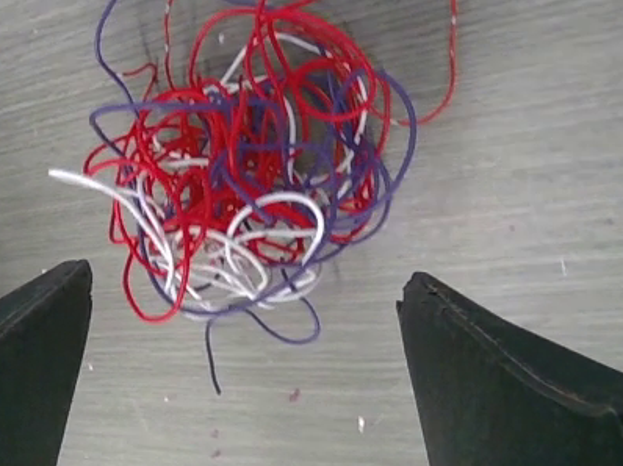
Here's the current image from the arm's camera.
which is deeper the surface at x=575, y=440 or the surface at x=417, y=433 That would be the surface at x=417, y=433.
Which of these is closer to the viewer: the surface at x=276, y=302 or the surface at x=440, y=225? The surface at x=440, y=225 is the nearer one.
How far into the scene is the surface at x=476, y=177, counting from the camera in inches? About 9.4 inches.
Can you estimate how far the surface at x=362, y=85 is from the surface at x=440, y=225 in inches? Straight line: 2.6 inches.
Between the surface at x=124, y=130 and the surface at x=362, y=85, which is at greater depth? Probably the surface at x=124, y=130.
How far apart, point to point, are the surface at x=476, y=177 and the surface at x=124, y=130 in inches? It's about 6.1 inches.
